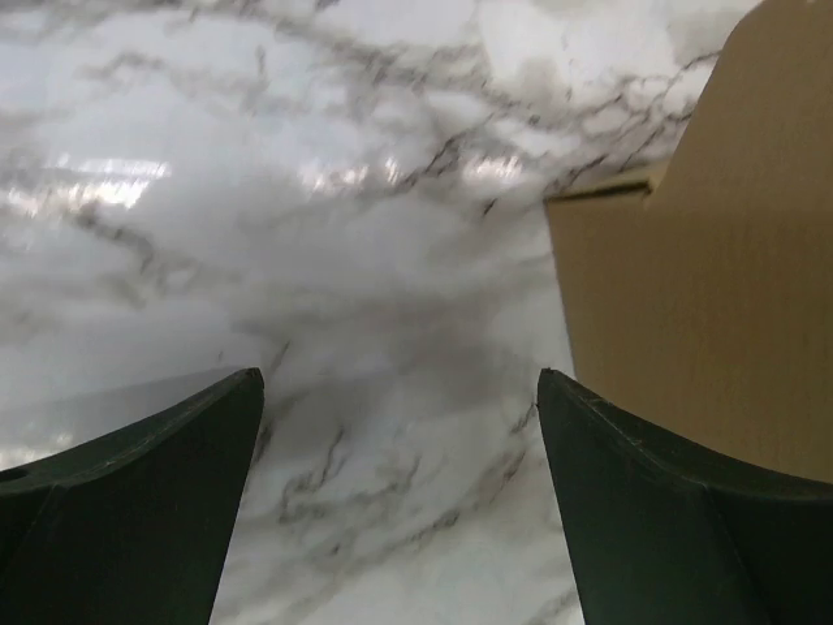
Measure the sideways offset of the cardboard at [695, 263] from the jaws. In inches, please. It's 3.0 inches to the right.
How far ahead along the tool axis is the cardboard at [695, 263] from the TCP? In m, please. Around 0.013 meters to go.
